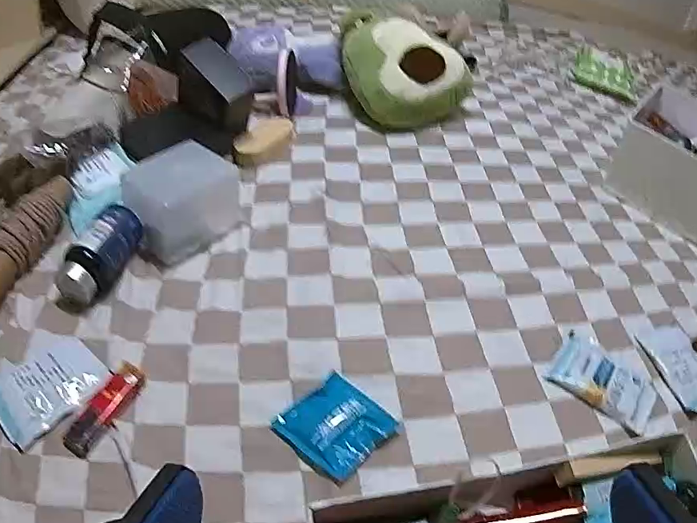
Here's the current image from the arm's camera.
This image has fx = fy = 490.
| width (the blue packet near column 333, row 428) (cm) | 6.5 |
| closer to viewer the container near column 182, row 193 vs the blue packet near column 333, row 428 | blue packet |
